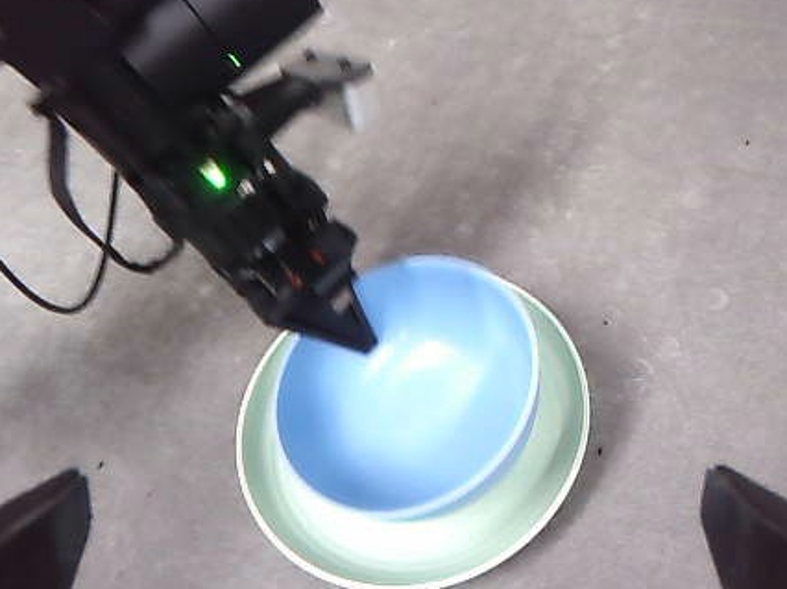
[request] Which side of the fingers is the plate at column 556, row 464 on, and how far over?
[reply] Roughly 85 millimeters to the right for the plate at column 556, row 464.
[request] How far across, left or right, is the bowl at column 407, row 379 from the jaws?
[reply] Something like 7 millimeters to the right.
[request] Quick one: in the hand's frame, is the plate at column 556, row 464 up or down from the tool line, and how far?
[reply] For the arm to point straight at the plate at column 556, row 464, its up/down shift in the gripper's frame is 172 millimeters down.
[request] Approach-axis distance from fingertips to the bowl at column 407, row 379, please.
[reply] Close to 318 millimeters.
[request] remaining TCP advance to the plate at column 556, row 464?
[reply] Roughly 275 millimeters.
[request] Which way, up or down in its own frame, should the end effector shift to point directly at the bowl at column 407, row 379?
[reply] In gripper coordinates, the vertical direction toward the bowl at column 407, row 379 is down.
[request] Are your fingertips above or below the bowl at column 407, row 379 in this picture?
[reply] In the picture, the fingertips are below the bowl at column 407, row 379.
